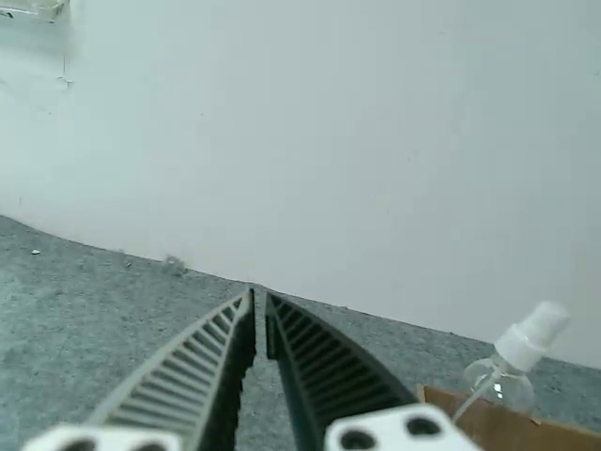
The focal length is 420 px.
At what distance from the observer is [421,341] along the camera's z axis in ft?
1.529

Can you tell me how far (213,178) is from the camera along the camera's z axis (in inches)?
18.77

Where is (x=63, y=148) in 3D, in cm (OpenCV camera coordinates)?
(-27.1, -9.1, 49.0)

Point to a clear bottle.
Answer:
(497,385)

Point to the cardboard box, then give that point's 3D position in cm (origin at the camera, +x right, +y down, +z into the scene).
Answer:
[512, 430], at (14.9, 14.2, 29.7)

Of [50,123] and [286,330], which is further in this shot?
[50,123]

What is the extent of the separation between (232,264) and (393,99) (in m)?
0.259

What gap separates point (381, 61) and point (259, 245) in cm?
23.7

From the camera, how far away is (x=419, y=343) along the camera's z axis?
0.461m

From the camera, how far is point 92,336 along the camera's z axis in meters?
0.363

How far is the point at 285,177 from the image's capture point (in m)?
0.466

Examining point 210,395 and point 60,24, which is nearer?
point 210,395

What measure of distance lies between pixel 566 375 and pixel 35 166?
0.645 metres

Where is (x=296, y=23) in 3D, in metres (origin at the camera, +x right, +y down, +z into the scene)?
(-0.003, -0.201, 0.417)

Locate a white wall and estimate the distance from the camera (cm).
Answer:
[330, 141], 44.8 cm

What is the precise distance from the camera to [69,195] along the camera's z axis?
0.507 metres

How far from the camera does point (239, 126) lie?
45.6cm

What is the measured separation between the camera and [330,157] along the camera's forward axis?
45.3 cm

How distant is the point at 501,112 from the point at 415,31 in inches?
4.54

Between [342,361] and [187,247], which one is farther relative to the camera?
[187,247]
